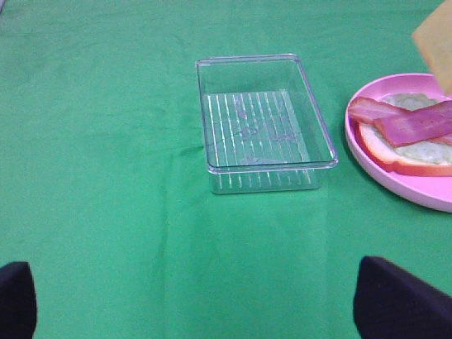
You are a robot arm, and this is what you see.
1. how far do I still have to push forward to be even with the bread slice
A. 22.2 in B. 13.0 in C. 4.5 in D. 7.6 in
B
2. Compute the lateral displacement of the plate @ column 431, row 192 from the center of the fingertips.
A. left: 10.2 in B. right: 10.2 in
B
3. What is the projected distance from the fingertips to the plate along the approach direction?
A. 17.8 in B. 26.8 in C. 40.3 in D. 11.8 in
D
